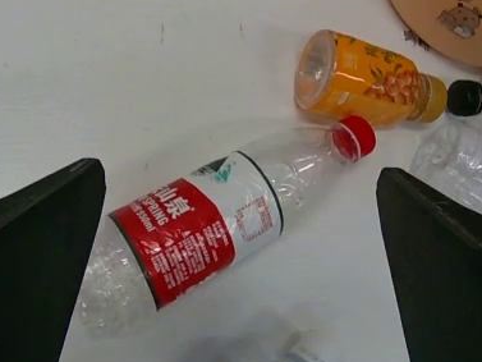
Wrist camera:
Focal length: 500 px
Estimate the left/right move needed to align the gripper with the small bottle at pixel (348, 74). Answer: 6.8 centimetres to the right
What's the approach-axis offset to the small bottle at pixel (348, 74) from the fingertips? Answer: 16.5 centimetres
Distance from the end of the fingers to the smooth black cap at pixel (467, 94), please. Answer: 33.0 centimetres
